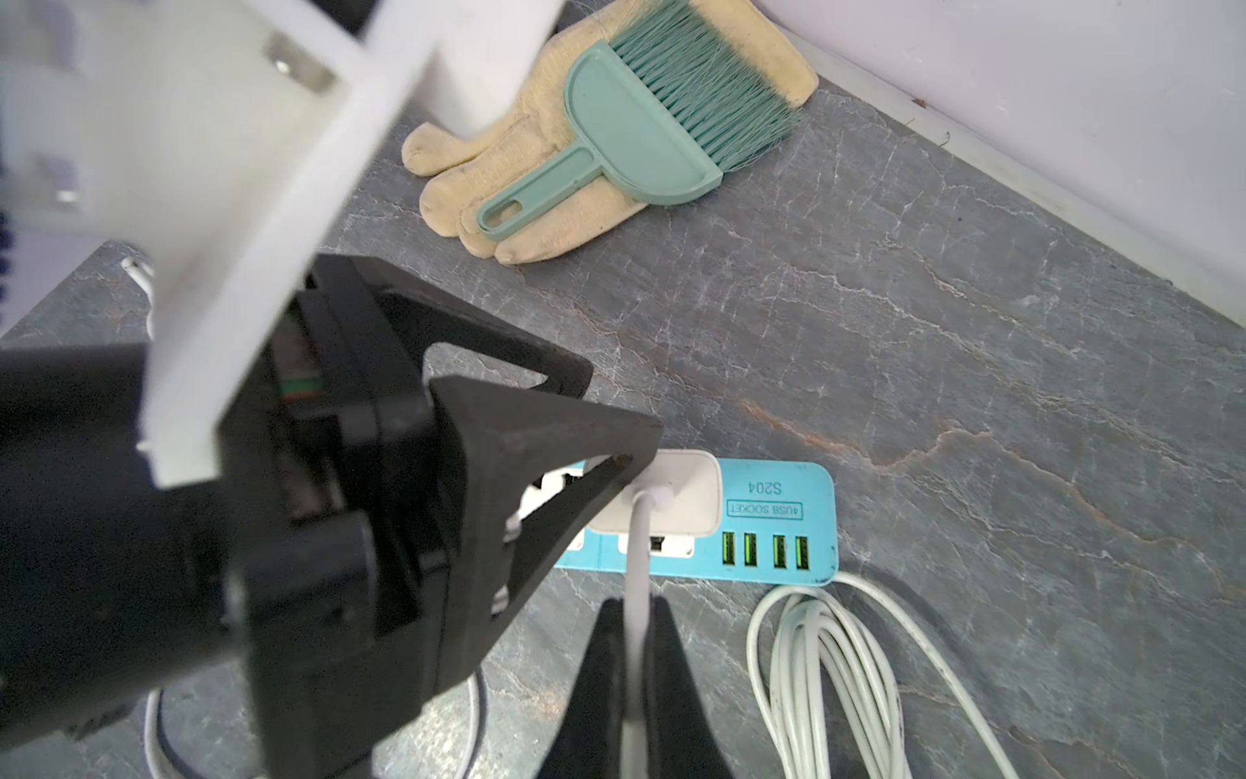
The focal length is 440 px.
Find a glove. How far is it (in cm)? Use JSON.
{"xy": [477, 166], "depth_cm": 26.8}
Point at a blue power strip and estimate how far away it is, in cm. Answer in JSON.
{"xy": [776, 542], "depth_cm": 18.1}
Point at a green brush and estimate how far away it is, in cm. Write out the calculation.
Location: (677, 111)
Edges: (485, 234), (739, 57)
Size in pixels = √((739 - 485)² + (234 - 57)²) = 310 px
Physical size ≈ 18.3 cm
Depth = focal length × physical size / size in pixels = 440 × 18.3 / 310 = 26.0 cm
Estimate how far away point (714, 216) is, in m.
0.255
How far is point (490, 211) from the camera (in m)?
0.254
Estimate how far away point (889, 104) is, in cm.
26.1
